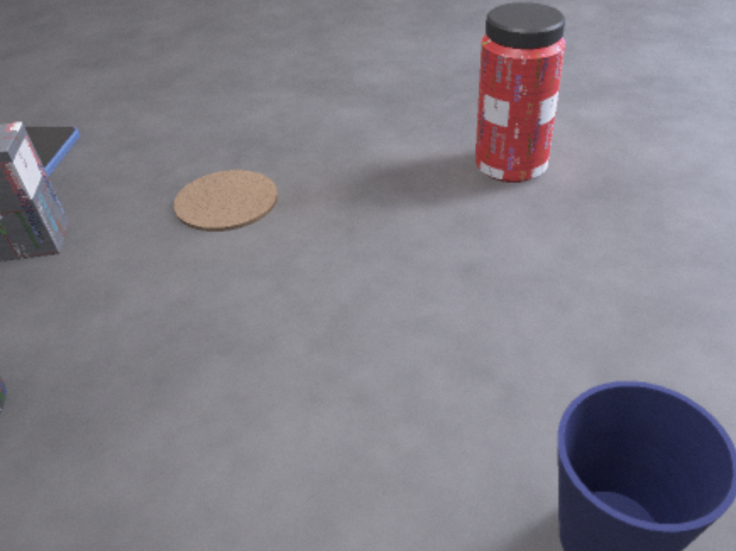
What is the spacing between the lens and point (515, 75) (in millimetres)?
493

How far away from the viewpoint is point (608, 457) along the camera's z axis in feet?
1.028

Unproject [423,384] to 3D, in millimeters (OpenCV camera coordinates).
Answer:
(35, 68, 397)

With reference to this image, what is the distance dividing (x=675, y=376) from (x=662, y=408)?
113 mm

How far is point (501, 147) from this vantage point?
1.759ft

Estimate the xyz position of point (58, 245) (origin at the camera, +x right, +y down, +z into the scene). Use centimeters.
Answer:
(-23.8, -2.2, 52.1)

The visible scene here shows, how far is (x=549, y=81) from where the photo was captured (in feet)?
1.641

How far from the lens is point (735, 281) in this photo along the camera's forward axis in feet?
1.469

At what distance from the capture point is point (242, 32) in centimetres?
85.4

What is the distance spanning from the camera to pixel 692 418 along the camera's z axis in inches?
10.96

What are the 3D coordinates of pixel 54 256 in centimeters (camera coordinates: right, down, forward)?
(-24.0, -1.4, 52.0)

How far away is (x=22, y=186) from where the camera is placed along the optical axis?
18.94 inches

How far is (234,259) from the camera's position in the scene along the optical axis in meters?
0.503
